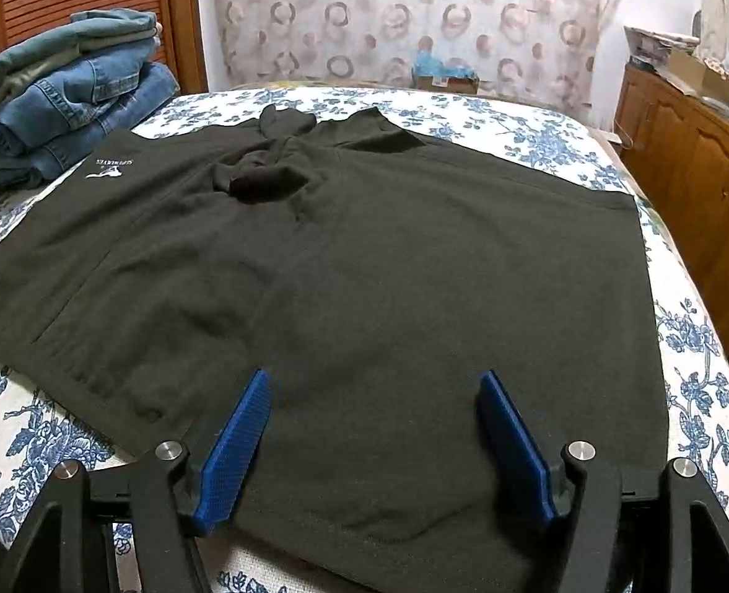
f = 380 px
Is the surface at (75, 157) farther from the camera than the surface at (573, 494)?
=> Yep.
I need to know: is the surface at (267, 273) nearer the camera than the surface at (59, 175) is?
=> Yep.
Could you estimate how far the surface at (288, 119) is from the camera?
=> ~0.295 m.
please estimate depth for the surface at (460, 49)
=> ~1.646 m.
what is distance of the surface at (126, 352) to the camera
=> ~0.132 m.
